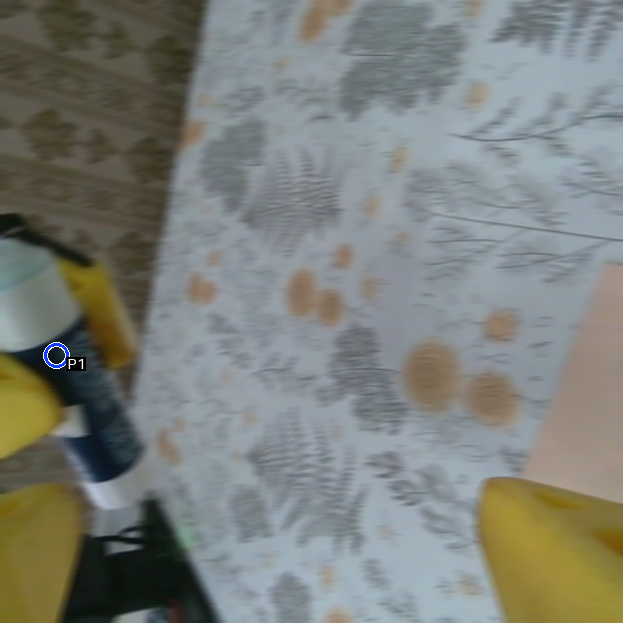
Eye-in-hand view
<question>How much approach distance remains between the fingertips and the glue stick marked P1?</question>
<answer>around 5.5 cm</answer>
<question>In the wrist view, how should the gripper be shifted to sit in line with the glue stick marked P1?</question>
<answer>6.2 cm to the left and 0.0 cm up</answer>
